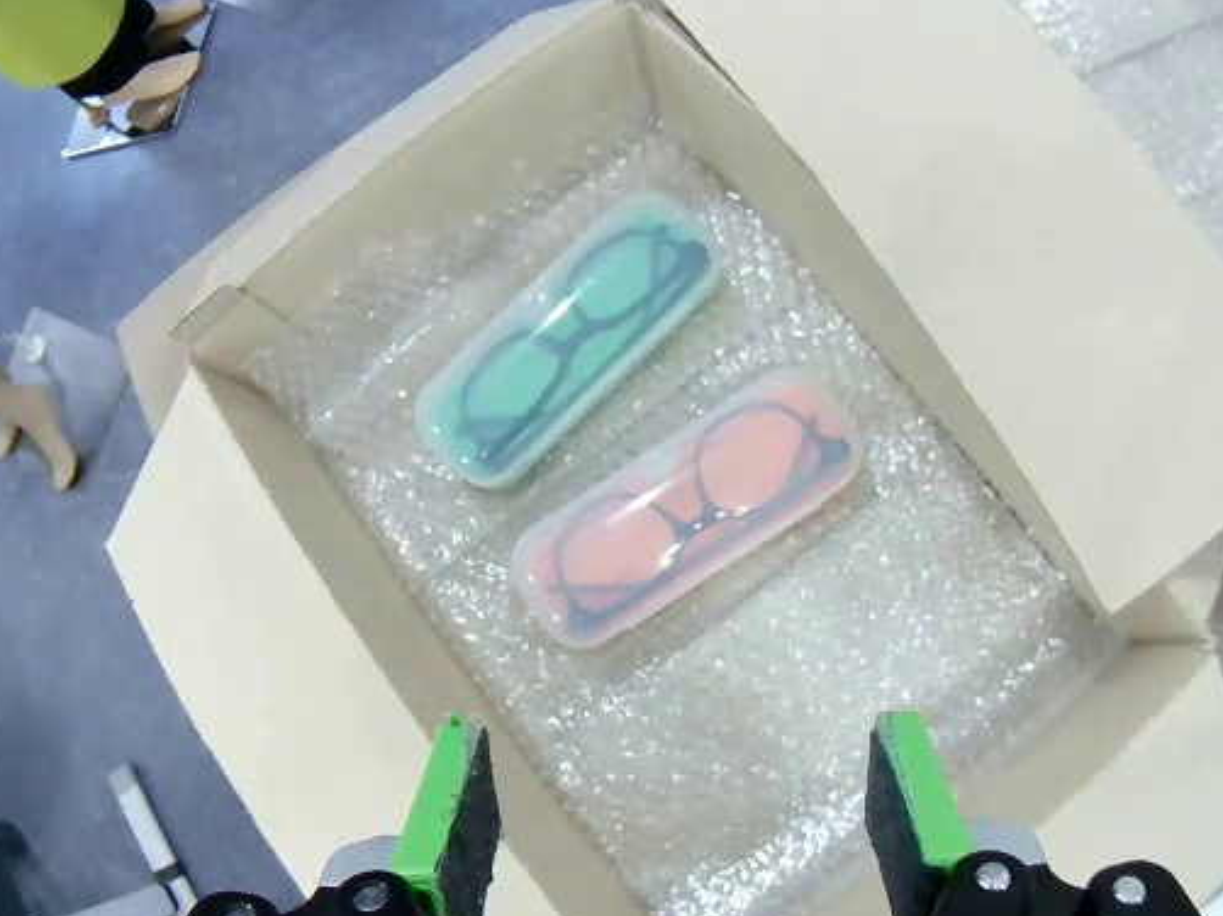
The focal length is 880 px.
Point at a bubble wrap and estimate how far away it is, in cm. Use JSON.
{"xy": [702, 739], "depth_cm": 40.0}
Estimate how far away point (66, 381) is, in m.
1.51
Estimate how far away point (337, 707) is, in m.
0.42
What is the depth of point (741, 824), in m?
0.39
